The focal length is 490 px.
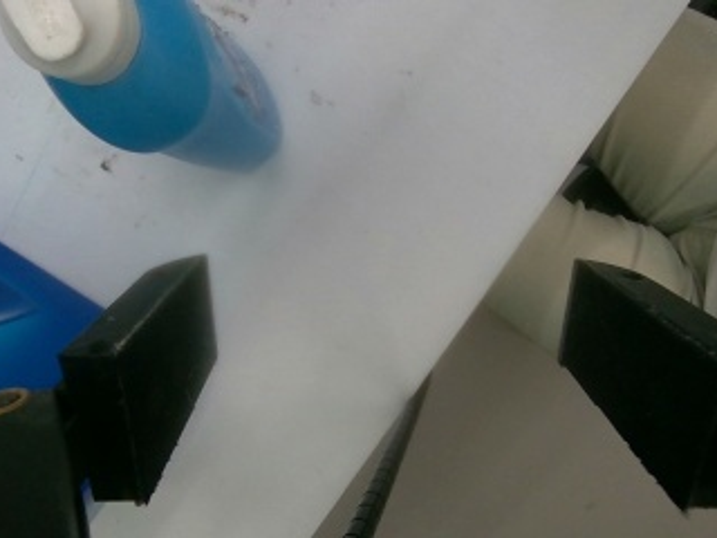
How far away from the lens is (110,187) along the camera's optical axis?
1.031ft

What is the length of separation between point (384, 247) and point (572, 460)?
841 millimetres

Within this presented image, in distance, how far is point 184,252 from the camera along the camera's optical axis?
0.322 meters

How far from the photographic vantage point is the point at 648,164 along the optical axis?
457 millimetres

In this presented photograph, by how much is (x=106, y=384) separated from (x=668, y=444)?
0.285 ft

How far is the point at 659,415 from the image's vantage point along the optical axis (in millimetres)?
80

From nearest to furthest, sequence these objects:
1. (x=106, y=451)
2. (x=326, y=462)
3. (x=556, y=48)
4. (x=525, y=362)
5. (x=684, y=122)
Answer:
(x=106, y=451)
(x=556, y=48)
(x=326, y=462)
(x=684, y=122)
(x=525, y=362)

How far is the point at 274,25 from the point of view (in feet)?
0.981

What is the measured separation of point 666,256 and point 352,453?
341mm

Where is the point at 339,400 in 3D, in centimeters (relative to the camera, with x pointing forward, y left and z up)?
(34.1, 1.4, -9.2)

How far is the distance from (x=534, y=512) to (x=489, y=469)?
0.440 feet

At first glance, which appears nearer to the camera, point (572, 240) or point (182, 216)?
point (182, 216)

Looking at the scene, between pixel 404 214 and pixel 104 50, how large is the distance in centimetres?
22.0

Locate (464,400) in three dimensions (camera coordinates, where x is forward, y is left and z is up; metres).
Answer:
(0.929, -0.201, -0.248)

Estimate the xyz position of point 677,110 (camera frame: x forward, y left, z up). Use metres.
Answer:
(0.425, -0.274, 0.136)

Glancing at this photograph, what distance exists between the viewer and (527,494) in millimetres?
969

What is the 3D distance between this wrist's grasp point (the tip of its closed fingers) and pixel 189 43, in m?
0.104

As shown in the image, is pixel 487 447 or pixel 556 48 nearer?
pixel 556 48

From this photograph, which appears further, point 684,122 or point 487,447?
point 487,447

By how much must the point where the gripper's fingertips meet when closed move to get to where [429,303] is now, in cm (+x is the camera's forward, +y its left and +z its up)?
(21.6, -4.2, -1.6)

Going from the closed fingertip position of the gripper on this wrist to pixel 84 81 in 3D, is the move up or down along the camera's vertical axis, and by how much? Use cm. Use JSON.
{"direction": "up", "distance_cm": 5.9}

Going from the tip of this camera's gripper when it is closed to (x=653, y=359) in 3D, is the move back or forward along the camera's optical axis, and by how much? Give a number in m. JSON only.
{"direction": "back", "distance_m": 0.032}

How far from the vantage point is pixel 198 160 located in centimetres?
20.9

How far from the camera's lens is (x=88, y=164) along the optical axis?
1.022 ft

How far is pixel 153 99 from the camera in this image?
14.4cm

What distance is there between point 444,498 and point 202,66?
99.4cm

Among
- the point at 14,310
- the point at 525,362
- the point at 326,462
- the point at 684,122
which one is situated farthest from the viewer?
the point at 525,362
